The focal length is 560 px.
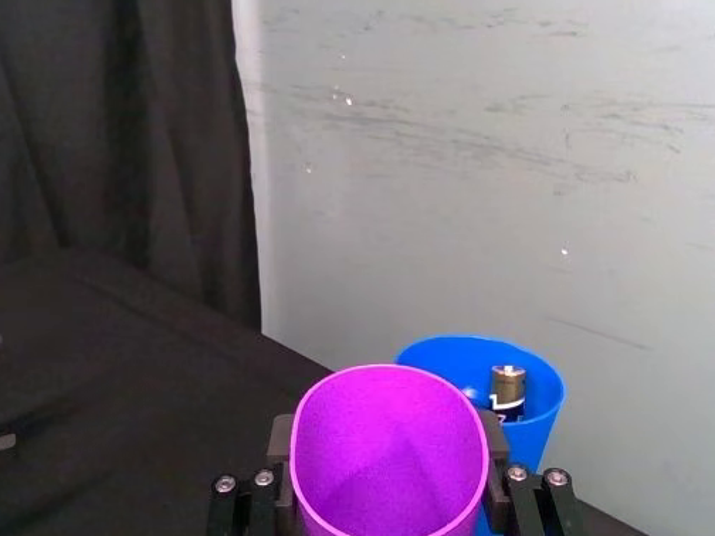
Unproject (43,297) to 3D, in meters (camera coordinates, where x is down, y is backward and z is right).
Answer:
(0.035, -0.653, -0.374)

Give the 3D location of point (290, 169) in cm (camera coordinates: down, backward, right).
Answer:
(-16.0, -90.0, -10.9)

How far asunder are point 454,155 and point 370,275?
0.25 m

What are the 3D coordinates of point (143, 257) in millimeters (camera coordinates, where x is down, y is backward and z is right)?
(-17, -882, -341)

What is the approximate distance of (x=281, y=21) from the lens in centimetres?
80.0

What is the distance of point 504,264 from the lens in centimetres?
70.8

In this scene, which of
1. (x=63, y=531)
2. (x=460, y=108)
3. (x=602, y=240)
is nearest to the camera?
(x=63, y=531)

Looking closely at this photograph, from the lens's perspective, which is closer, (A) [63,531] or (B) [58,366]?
(A) [63,531]

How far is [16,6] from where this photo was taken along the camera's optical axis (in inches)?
25.22

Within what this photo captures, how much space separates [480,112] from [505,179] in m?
0.08

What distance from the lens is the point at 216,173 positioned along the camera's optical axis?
0.88 metres

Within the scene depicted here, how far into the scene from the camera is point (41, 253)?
2.522 feet

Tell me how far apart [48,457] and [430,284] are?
52.0 cm

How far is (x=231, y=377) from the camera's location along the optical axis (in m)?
0.52

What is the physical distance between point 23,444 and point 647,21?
654 mm

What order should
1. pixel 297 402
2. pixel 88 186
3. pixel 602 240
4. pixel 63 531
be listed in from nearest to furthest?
pixel 63 531, pixel 297 402, pixel 602 240, pixel 88 186

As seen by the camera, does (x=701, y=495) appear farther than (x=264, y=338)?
Yes

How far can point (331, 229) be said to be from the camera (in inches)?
34.97

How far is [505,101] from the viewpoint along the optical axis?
63.1 centimetres

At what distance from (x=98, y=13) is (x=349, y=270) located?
0.50 m

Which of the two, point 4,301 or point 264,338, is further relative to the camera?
point 4,301

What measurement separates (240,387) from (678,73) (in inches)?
19.50

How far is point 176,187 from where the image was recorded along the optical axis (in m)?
0.87
